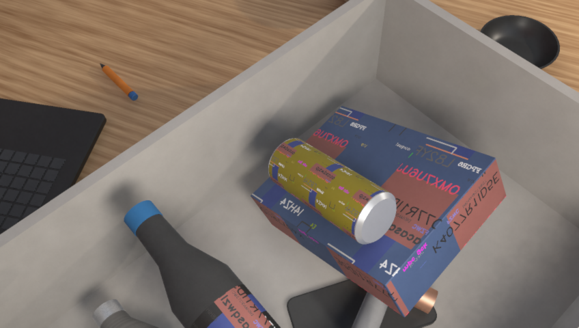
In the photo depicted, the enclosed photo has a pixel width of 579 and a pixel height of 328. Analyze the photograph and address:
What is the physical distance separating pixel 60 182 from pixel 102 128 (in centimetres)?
9.8

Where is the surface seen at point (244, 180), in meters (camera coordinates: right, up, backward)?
(-0.059, -0.022, -0.690)

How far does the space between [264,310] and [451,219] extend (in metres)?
0.189

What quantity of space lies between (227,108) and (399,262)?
0.797 ft

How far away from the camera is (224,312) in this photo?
16.43 inches

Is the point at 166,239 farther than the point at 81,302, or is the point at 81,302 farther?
the point at 81,302

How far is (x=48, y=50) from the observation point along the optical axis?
33.19 inches

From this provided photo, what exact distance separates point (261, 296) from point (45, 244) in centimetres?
23.7

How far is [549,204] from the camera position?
64.5 centimetres

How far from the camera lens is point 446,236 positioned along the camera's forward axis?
488 millimetres

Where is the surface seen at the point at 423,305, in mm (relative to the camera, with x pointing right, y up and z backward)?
(142, -150, -560)

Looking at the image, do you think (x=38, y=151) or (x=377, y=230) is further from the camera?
(x=38, y=151)

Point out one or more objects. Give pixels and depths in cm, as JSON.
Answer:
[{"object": "box", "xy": [423, 192], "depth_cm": 50.6}, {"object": "bottle", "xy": [195, 277], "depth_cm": 42.9}, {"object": "marker", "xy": [119, 82], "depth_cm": 78.3}, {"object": "can", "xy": [333, 190], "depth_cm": 47.9}]

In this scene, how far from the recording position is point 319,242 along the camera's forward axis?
0.527 metres

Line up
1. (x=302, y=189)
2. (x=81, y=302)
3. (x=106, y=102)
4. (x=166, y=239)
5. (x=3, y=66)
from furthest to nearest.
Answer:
(x=3, y=66), (x=106, y=102), (x=81, y=302), (x=302, y=189), (x=166, y=239)

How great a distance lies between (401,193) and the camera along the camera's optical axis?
51.7cm

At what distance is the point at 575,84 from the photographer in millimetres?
753

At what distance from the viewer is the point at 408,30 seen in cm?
65.4
